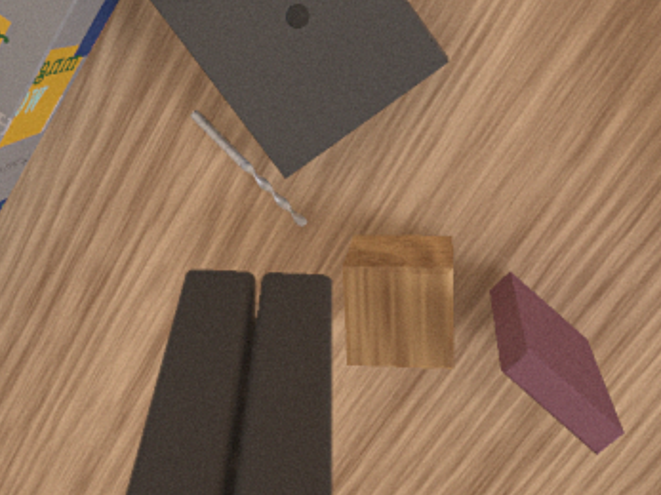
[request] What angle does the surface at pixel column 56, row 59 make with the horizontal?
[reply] approx. 89°
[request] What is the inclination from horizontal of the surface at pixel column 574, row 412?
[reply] approx. 0°
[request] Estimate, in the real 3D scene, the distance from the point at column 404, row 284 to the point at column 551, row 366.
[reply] approx. 2 inches
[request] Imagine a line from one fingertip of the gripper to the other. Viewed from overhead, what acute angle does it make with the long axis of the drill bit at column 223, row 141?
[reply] approx. 43°
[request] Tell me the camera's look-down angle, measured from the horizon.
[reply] approx. 69°
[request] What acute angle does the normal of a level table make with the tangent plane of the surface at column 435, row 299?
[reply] approx. 90°
